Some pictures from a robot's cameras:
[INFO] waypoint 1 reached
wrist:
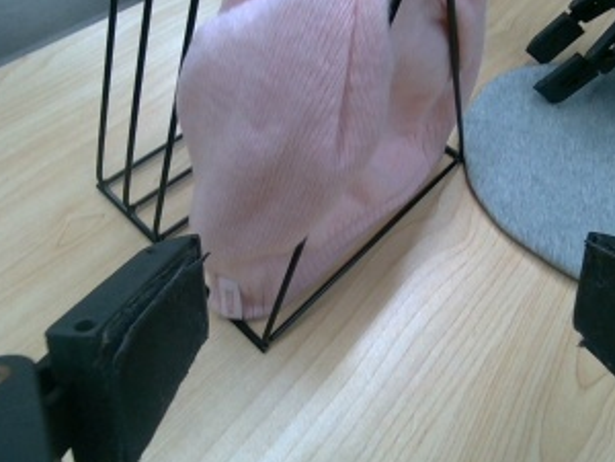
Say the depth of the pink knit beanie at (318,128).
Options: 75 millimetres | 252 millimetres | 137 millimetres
137 millimetres

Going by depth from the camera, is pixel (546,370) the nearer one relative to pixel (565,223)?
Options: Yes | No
Yes

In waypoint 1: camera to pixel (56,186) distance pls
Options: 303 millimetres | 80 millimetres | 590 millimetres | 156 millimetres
303 millimetres

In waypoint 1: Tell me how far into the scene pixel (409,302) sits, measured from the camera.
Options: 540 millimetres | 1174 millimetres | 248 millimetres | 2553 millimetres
248 millimetres

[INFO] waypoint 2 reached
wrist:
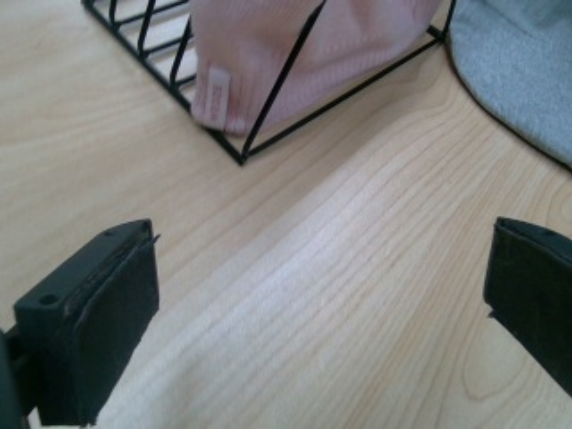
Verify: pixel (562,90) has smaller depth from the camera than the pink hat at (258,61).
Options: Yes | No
No

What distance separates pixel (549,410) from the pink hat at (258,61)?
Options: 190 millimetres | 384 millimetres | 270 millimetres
190 millimetres

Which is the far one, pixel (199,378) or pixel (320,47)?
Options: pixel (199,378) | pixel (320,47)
pixel (320,47)

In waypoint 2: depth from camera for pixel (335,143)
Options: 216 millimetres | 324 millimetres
216 millimetres

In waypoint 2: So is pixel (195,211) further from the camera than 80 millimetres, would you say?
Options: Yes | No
Yes

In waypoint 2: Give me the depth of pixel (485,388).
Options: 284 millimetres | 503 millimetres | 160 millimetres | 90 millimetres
160 millimetres

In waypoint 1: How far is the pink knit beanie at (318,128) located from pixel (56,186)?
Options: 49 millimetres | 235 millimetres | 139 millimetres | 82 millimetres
235 millimetres

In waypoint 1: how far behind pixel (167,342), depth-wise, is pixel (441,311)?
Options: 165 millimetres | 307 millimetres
165 millimetres

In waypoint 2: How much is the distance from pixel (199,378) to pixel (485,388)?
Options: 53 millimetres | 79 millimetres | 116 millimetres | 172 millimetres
116 millimetres

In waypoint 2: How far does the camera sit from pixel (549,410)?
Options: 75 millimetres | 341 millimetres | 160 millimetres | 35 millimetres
160 millimetres

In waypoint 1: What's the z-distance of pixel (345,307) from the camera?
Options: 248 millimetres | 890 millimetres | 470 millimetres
248 millimetres

